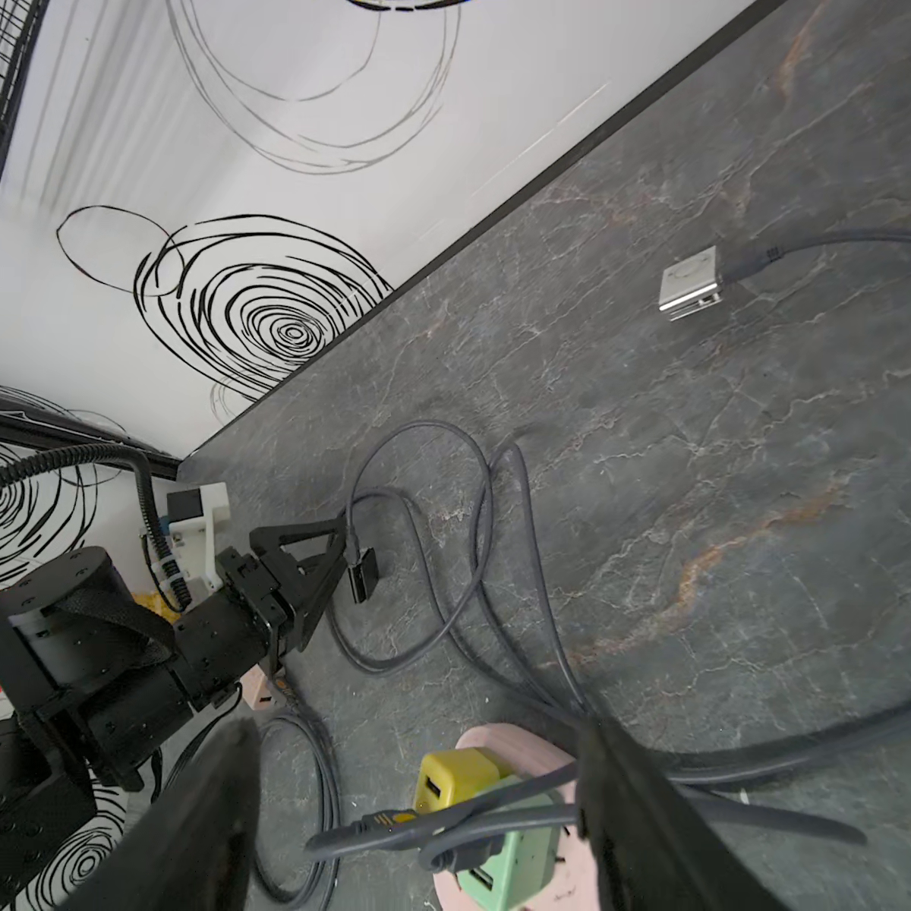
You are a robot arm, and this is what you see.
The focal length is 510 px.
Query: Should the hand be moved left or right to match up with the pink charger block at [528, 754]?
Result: Right, as far as I can tell.
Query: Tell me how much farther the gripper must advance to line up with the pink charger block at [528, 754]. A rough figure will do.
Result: Close to 11 cm.
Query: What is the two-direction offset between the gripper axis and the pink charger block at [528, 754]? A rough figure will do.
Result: You'd move 6 cm to the right and 16 cm down.
